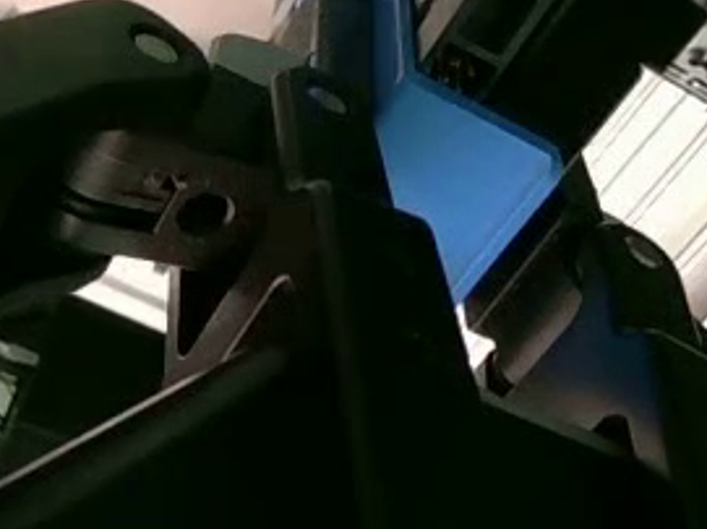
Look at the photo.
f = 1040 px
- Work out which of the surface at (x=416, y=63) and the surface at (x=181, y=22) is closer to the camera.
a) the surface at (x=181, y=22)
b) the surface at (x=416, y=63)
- b) the surface at (x=416, y=63)
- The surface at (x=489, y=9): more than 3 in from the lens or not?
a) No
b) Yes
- b) Yes
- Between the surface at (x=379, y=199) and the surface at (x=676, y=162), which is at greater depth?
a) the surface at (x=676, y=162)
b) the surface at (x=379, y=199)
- a) the surface at (x=676, y=162)
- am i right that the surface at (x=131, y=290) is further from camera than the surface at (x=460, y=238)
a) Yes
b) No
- a) Yes
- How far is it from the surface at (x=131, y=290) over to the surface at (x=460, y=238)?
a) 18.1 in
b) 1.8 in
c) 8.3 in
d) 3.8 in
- a) 18.1 in
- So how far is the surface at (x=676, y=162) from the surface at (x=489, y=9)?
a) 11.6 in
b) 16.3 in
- b) 16.3 in
